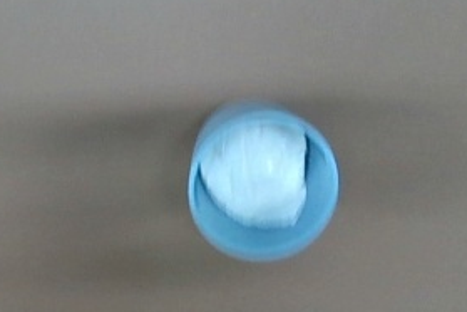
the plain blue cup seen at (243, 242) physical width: 8.9 cm
